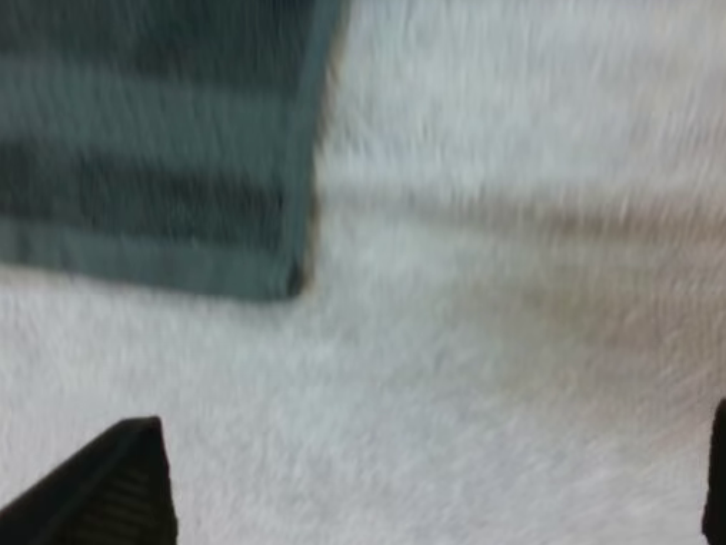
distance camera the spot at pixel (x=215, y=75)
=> 271 mm
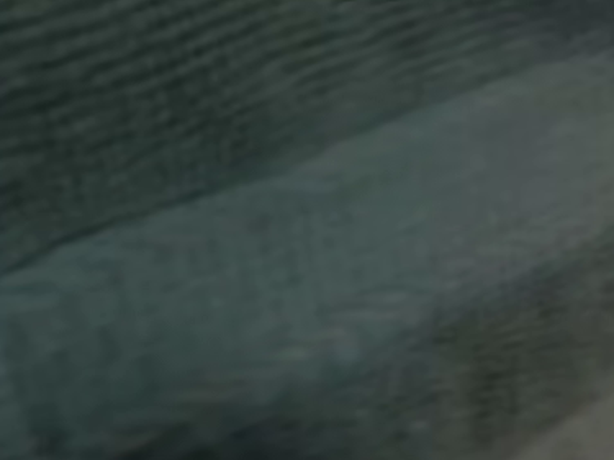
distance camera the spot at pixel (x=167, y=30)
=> 99 mm
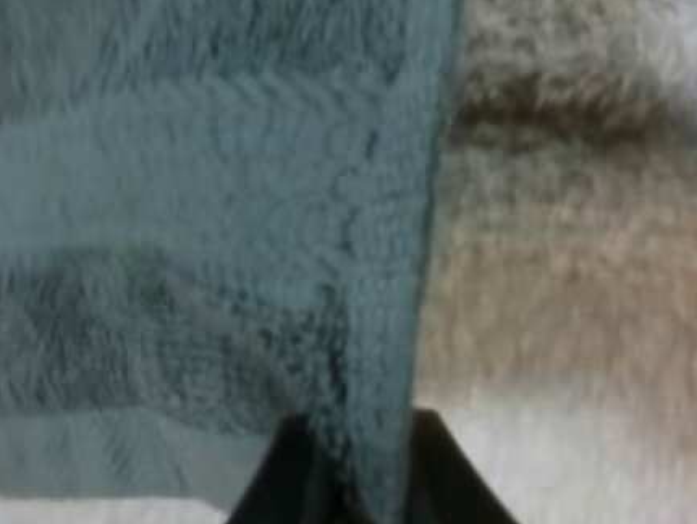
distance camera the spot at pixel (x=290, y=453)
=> 84 mm
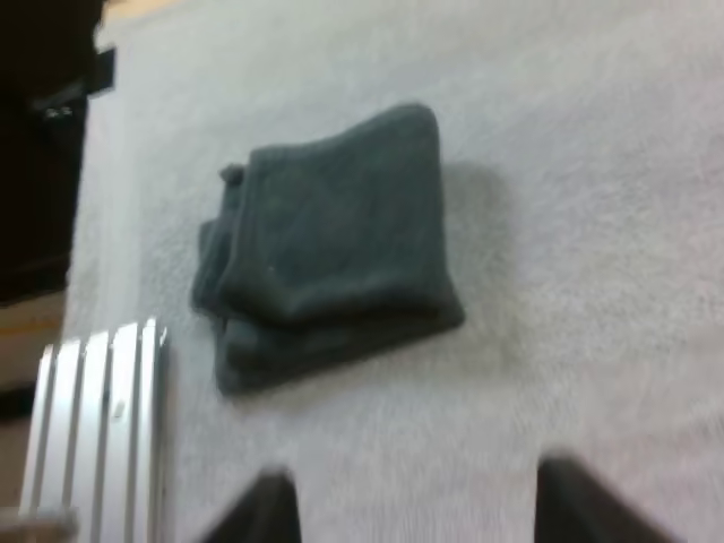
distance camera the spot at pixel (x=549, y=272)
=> 362 mm
